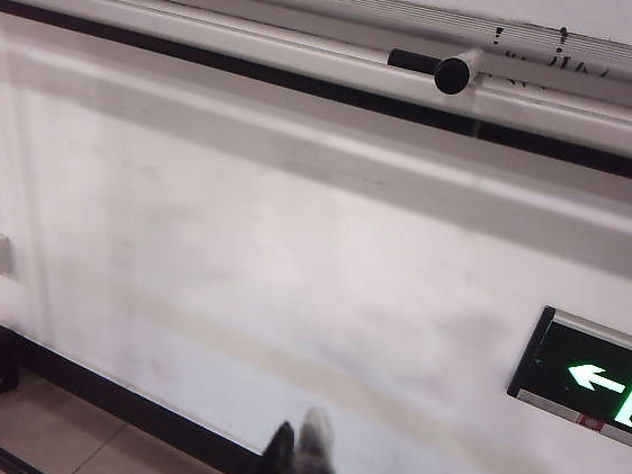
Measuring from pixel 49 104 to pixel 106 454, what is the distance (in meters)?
0.705

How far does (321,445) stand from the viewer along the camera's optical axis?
922mm

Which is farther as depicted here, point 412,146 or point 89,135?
point 89,135

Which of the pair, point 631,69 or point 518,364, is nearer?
point 631,69

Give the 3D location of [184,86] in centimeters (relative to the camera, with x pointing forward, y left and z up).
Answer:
(77.6, 19.6, 22.5)

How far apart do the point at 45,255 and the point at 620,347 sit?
103.3 centimetres

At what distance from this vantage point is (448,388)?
0.756 m

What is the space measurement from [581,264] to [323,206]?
34.5 centimetres

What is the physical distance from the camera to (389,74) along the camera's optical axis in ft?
0.985

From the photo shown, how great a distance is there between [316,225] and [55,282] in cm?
64.1

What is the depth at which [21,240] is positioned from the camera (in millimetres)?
1089

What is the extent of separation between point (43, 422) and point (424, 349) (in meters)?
0.877

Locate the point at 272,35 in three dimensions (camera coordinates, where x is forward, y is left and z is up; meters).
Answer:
(0.339, 0.029, 0.132)

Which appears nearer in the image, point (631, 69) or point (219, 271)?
point (631, 69)

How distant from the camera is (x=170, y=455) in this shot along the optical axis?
110.2 centimetres

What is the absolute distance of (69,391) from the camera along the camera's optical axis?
1.217 meters

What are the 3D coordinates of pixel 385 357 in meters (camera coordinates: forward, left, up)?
(0.786, -0.108, -0.186)

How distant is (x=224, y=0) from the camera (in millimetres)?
376

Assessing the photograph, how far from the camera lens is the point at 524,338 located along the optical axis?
2.221 feet

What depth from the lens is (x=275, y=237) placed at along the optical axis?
796mm

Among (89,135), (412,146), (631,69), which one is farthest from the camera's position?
(89,135)

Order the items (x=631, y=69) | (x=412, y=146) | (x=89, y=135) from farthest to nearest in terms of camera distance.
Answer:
(x=89, y=135)
(x=412, y=146)
(x=631, y=69)

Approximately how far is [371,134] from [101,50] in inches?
18.24
